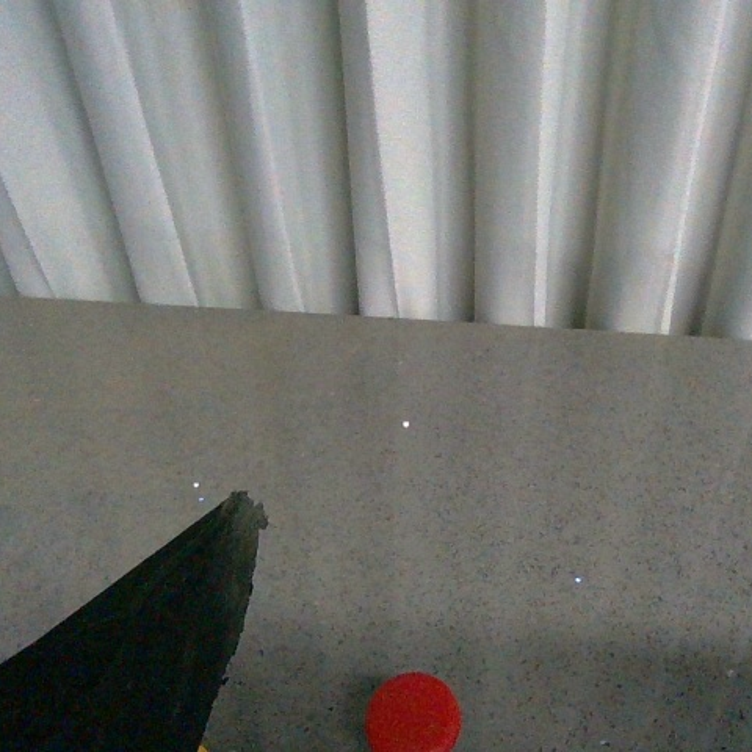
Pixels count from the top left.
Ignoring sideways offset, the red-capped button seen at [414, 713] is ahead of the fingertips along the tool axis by 0.068 m.
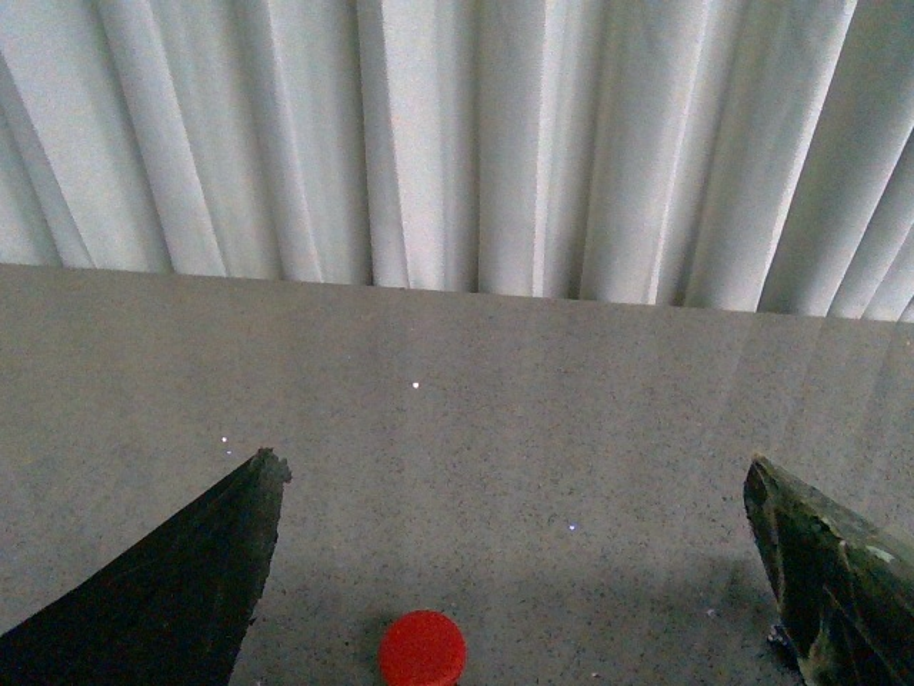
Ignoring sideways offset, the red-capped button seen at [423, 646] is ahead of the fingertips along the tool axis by 0.069 m.
